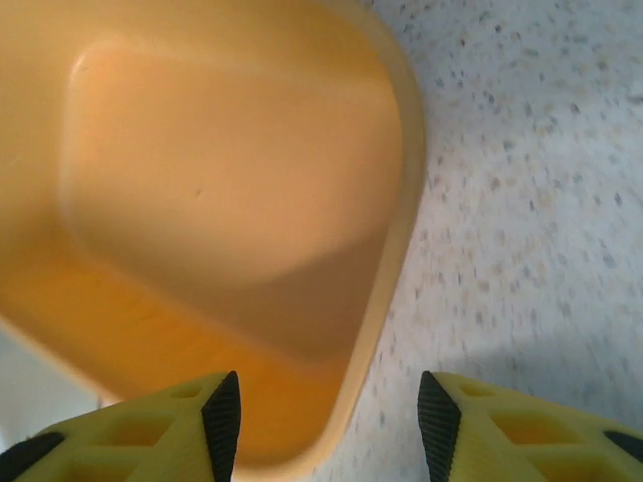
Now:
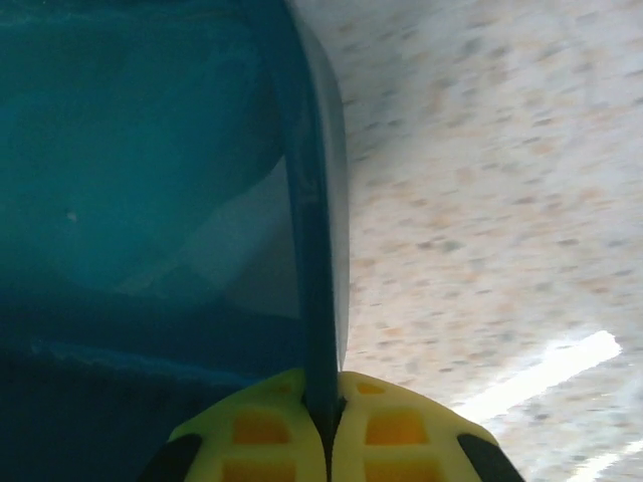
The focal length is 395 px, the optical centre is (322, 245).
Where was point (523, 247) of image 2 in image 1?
out of view
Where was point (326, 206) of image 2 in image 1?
moved
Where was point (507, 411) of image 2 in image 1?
out of view
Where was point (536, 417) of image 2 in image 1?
out of view
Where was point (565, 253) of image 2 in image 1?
out of view
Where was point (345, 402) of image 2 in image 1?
on the gripper
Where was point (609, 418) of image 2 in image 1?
out of view
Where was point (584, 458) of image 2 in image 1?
out of view
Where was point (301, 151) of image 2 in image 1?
moved
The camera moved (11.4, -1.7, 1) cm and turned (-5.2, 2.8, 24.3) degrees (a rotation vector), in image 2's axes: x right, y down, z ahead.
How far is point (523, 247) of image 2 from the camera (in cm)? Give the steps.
Match in image 1: out of view, so can't triangulate
Estimated depth ≈ 11.4 cm
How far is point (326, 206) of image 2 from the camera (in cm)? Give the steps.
Match in image 1: it moved, so can't triangulate
Estimated depth ≈ 6.5 cm
